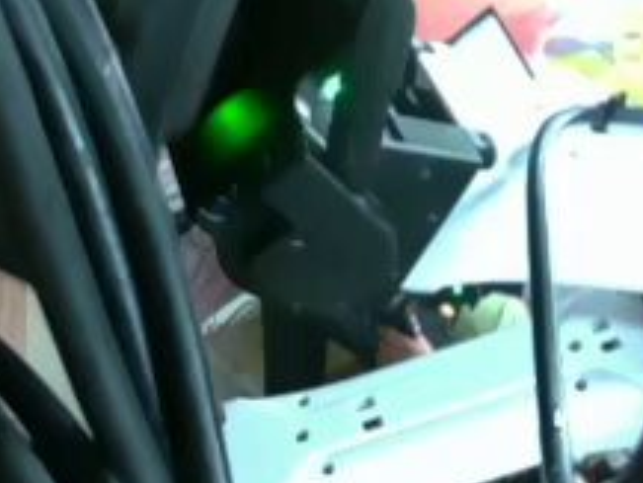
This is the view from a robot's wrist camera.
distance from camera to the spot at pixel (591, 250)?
31.5 centimetres
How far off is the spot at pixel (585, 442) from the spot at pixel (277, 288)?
20.6 centimetres
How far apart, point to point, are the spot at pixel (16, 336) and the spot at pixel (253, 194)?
45.6 centimetres
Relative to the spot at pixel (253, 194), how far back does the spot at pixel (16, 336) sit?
40.7 centimetres
